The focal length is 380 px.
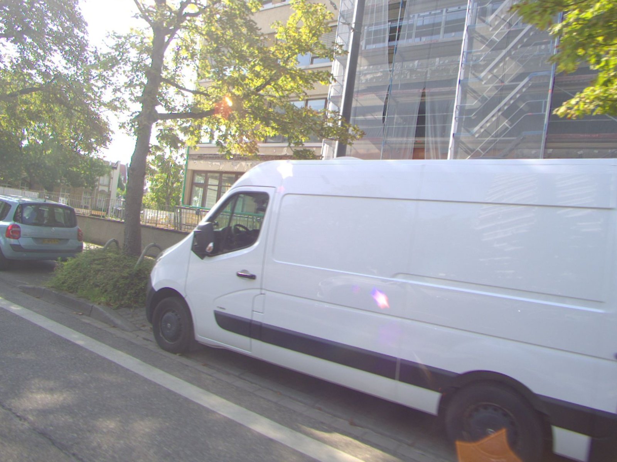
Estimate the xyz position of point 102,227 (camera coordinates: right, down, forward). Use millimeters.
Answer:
(-7729, -105, 14512)

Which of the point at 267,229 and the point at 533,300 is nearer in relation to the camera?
the point at 533,300

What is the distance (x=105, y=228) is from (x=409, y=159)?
13816mm

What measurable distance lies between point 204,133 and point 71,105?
5.93 m

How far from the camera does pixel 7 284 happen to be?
7.21 metres

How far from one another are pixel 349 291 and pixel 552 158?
1.93m

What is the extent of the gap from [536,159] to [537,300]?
3.42 ft

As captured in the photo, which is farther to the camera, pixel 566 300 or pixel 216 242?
pixel 216 242

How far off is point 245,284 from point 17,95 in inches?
515

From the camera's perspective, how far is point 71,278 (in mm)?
6569

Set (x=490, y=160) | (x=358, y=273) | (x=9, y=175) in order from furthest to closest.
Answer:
(x=9, y=175) > (x=358, y=273) > (x=490, y=160)

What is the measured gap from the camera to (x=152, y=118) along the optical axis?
7.18 m

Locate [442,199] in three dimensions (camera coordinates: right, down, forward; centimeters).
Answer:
(114, -25, 321)

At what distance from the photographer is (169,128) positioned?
6902mm

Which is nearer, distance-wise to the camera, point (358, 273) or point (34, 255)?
point (358, 273)

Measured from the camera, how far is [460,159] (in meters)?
3.22

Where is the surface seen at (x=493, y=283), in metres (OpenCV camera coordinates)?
(1.45, 0.40, 2.93)

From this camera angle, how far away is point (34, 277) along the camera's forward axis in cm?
797

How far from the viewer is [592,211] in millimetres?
2703

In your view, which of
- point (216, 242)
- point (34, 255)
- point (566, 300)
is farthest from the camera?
point (34, 255)

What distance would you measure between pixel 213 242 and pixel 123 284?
267 centimetres

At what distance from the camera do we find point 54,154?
50.8 meters

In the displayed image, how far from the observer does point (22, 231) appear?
825cm
